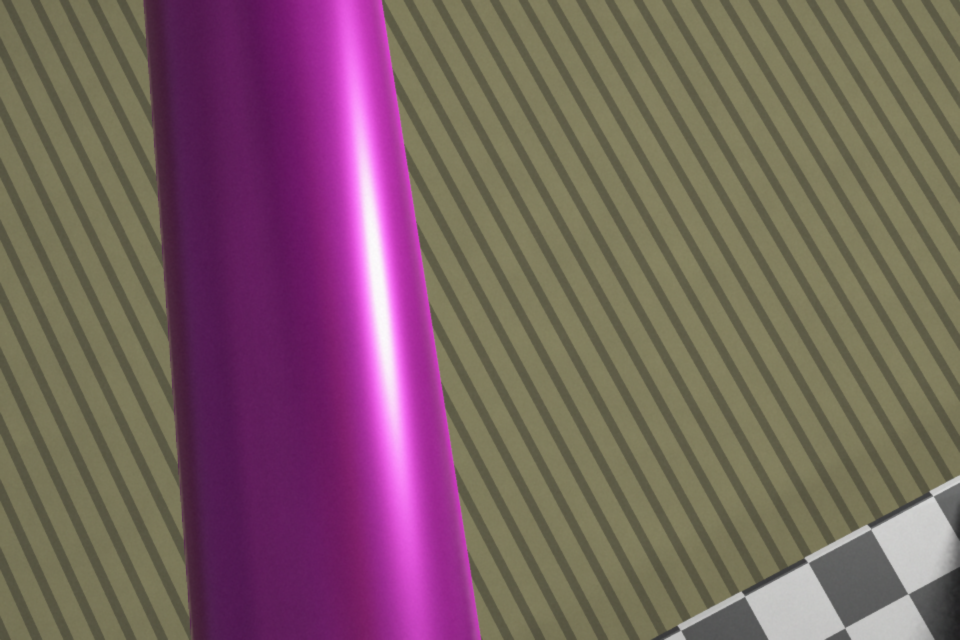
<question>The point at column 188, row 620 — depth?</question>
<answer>1.6 meters</answer>
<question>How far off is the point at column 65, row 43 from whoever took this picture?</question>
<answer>1.7 meters</answer>
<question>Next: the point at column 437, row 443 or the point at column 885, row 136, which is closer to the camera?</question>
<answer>The point at column 437, row 443</answer>
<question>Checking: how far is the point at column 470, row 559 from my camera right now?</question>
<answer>1.6 meters</answer>
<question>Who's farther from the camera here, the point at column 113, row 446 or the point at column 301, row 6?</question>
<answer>The point at column 113, row 446</answer>
